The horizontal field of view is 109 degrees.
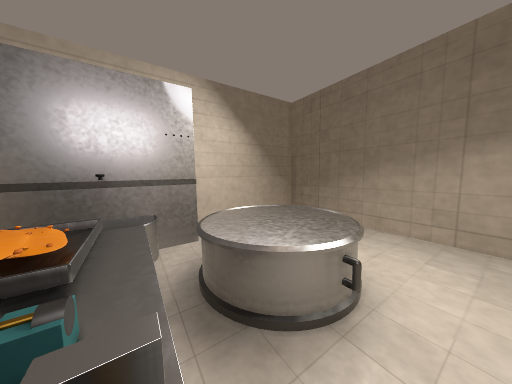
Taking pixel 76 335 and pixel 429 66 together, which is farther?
pixel 429 66

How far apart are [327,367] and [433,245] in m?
3.237

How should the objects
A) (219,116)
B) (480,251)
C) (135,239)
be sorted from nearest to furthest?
(135,239) < (480,251) < (219,116)

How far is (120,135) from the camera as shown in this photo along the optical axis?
275.5 centimetres

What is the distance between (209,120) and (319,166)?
3158mm

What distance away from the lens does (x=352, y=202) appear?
14.586ft

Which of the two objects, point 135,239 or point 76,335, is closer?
point 76,335

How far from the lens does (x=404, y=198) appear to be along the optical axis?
358.5 cm

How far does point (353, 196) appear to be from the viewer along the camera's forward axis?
4415 millimetres

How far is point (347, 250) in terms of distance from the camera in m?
1.666

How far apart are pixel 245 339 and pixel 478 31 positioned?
502.1cm

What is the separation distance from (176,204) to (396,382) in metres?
3.263

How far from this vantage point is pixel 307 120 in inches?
212.20

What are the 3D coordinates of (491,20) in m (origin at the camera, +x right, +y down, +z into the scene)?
(3.338, -2.431, 2.605)

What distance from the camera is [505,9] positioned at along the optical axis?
2505 mm

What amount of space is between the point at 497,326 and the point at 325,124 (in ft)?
14.682

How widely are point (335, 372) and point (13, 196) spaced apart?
376.8cm

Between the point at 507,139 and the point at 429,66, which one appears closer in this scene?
the point at 507,139

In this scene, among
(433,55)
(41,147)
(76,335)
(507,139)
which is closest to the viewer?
(76,335)

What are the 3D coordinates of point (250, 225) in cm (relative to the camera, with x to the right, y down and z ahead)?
(-6.4, 38.7, 212.4)

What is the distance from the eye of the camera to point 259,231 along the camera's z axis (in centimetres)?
190.0

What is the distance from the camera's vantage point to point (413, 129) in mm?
3400

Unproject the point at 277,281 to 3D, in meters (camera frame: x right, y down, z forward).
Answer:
(0.176, 0.732, 1.503)
